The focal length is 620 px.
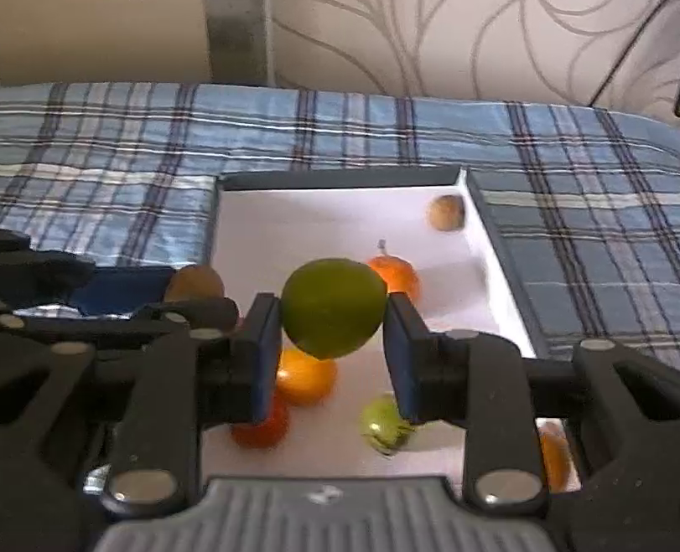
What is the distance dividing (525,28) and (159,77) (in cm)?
40.1

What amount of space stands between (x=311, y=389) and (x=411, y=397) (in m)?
0.21

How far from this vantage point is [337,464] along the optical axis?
0.29m

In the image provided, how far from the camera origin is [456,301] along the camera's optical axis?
0.38 metres

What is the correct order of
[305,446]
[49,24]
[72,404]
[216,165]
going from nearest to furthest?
[72,404], [305,446], [216,165], [49,24]

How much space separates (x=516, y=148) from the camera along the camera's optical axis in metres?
0.50

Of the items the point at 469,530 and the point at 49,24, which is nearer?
the point at 469,530

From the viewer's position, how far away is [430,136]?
0.51 metres

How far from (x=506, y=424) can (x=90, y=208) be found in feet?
1.39

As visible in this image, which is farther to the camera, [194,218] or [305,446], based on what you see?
[194,218]

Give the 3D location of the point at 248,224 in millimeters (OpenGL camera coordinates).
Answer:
(-60, 34, -410)

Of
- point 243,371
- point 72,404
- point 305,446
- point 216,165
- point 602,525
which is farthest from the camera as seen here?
point 216,165

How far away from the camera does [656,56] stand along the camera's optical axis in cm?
61.7

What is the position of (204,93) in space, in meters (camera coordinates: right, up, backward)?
(-0.119, 0.157, -0.518)

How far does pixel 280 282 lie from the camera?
0.38 metres

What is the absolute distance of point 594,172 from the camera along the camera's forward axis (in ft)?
1.54

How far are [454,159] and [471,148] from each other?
0.02 meters

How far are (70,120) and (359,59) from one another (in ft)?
1.04

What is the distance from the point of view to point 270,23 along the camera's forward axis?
62.9 centimetres

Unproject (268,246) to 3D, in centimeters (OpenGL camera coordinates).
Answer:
(-4.6, 1.9, -40.4)

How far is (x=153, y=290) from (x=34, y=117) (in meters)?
0.37

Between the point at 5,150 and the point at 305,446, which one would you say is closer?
the point at 305,446

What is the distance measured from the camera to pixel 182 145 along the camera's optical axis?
0.49 m
